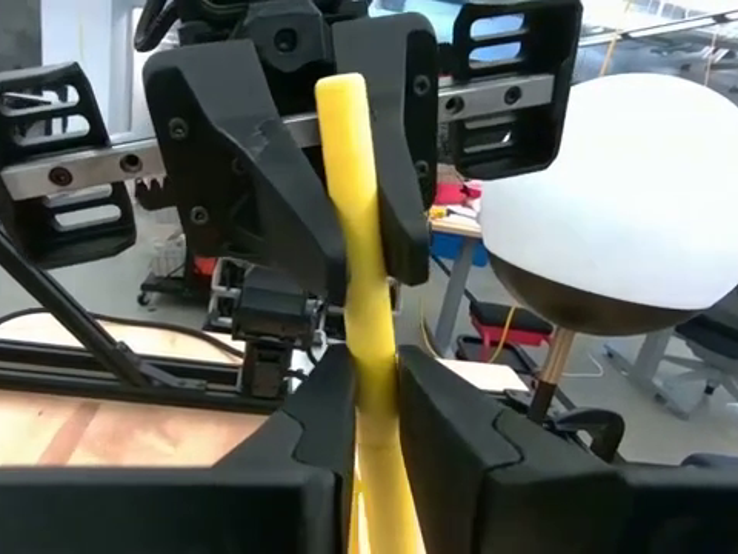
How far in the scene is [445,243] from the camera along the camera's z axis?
10.956ft

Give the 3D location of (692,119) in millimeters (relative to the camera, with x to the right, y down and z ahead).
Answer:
(215, -105, 349)

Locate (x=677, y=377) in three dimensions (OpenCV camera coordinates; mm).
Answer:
(1646, 542, 2797)

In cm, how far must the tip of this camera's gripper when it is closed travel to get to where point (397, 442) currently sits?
1.7

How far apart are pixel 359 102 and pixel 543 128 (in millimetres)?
110

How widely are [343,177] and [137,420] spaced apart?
1.628 ft

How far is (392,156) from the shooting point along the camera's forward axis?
106 millimetres

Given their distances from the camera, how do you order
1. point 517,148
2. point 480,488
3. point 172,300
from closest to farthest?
point 480,488 → point 517,148 → point 172,300

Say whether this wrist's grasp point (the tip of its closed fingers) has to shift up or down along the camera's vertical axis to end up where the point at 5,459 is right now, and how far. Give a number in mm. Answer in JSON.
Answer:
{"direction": "down", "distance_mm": 144}

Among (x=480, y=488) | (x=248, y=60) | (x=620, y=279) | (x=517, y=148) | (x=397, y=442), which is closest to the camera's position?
(x=480, y=488)

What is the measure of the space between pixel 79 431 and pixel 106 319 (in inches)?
9.53

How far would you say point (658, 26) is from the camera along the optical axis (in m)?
4.308

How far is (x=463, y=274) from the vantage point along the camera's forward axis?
260.0 cm

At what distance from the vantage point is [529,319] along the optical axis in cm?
249.3

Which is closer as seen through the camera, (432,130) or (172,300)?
(432,130)

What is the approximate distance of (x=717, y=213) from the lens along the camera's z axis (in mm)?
340

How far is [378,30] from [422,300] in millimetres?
2918

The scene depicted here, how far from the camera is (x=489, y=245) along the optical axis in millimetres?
406

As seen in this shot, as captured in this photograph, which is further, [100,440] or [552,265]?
[100,440]

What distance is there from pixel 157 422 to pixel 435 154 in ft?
1.518

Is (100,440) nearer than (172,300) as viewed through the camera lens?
Yes

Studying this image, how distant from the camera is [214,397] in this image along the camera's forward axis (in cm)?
53.7

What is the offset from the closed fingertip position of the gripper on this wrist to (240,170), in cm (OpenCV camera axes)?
(-3.6, -4.9, 2.6)

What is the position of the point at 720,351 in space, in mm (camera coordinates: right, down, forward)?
(1764, 377, 2647)

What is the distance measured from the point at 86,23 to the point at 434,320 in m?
4.550

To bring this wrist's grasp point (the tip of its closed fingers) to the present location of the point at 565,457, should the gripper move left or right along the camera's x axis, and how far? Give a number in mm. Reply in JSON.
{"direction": "right", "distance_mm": 23}

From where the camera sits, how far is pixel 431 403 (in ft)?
0.258
